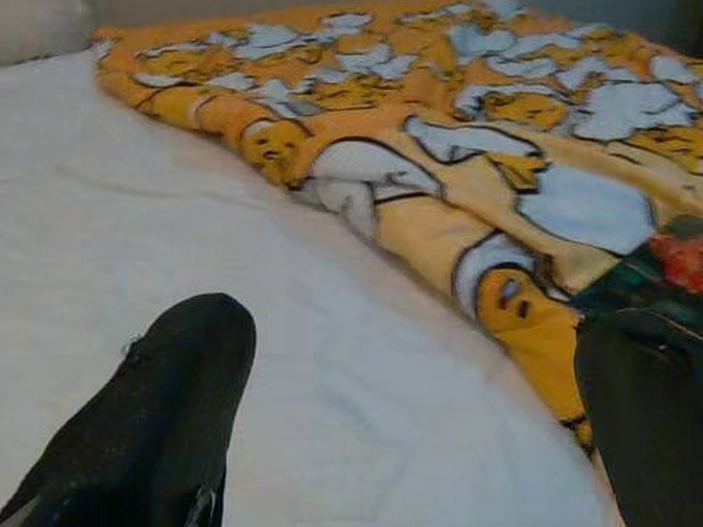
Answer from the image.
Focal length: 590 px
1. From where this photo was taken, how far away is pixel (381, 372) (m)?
Close to 0.392 meters.
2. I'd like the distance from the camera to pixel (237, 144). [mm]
It's 652 millimeters away.
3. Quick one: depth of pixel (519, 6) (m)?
Estimated at 1.169 meters.
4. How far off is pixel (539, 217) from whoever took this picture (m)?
I'd say 0.456 meters.
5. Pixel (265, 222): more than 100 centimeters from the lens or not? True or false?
false
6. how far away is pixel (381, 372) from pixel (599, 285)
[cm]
It's about 16.2 centimeters.
